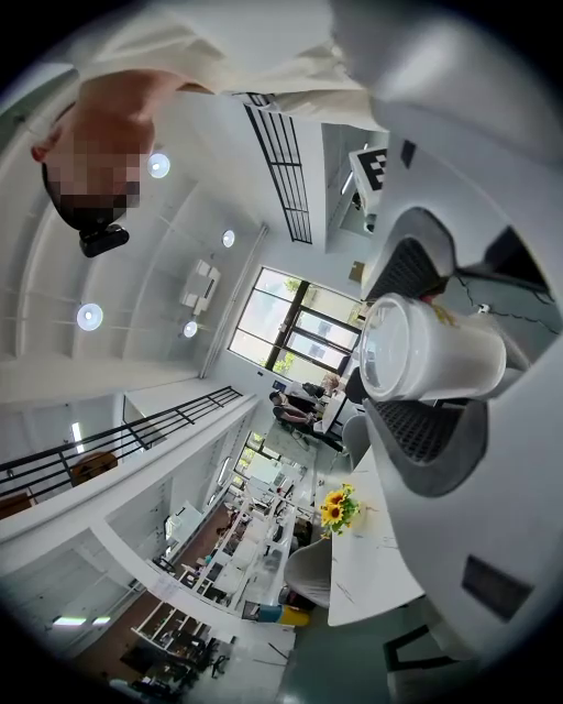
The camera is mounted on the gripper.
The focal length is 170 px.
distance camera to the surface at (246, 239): 5.51 metres
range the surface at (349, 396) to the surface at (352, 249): 5.57 metres
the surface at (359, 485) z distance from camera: 0.63 metres
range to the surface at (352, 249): 5.01 metres
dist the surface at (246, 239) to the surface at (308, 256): 2.44 metres
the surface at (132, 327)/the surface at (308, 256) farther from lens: The surface at (308, 256)
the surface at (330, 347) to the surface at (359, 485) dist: 5.18 metres
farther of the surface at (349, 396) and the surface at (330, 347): The surface at (330, 347)
